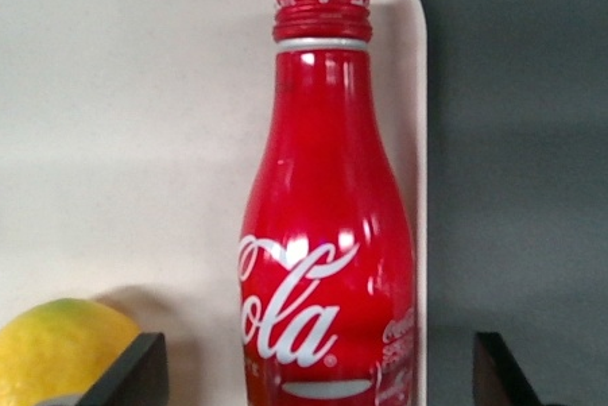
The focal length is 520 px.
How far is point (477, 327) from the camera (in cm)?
19.2
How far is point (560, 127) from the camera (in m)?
0.185
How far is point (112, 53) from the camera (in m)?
0.183
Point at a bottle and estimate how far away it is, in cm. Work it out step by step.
Pixel: (328, 283)
Endpoints: (243, 229), (409, 229)
Span in the image = 409 - 243 = 166 px
Real span ≈ 4.6 cm
Depth = focal length * real span / span in the image = 520 * 4.6 / 166 = 14.4 cm
